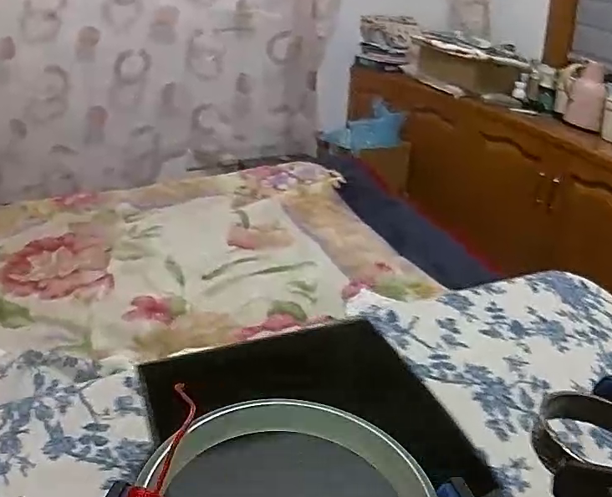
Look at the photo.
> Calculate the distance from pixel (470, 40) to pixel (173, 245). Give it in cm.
137.4 cm
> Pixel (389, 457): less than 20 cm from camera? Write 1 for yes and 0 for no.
1
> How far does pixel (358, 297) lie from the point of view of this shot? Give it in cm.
89.1 cm
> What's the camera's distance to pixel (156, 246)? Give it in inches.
42.0 in
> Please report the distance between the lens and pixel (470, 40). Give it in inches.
69.3 in
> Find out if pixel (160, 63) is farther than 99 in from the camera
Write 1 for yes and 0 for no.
0
